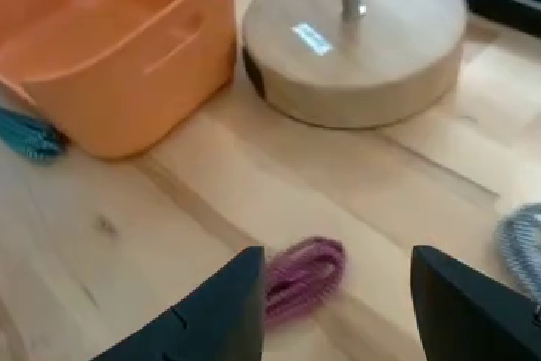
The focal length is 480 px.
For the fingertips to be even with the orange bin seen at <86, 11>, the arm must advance 32.0 centimeters.
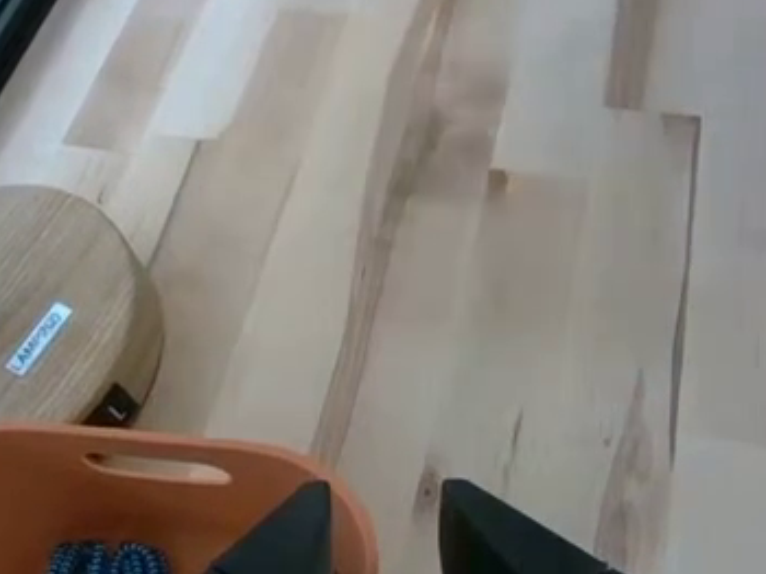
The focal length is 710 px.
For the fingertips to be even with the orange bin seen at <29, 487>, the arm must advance 11.3 centimeters.
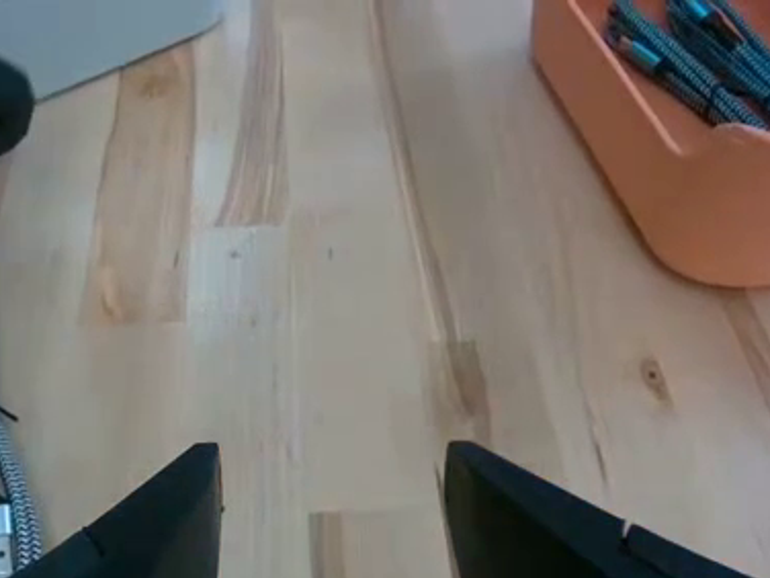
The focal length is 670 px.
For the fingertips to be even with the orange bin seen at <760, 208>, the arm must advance 12.0 centimeters.
